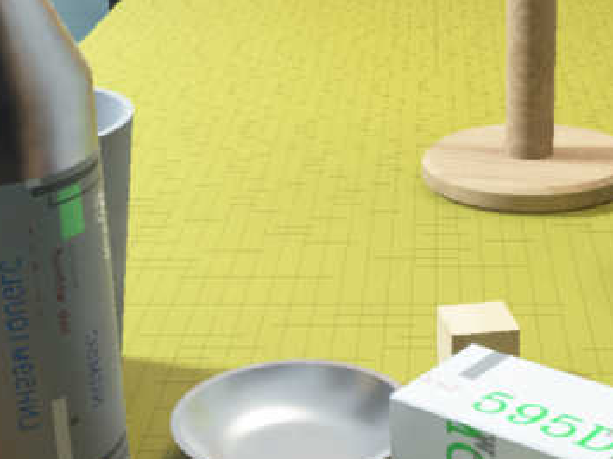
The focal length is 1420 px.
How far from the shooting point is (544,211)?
68.6cm

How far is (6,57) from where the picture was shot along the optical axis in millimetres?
368

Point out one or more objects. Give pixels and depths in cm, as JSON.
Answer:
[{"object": "bowl", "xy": [289, 427], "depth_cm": 49.6}, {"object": "box", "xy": [517, 440], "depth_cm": 40.9}]

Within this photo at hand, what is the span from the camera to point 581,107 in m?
0.851

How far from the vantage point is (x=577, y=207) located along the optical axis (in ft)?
2.256

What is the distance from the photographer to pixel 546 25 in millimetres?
697

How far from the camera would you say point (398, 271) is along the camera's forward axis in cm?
63.0

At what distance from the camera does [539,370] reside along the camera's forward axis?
0.448m

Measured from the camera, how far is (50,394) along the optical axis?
1.307 ft
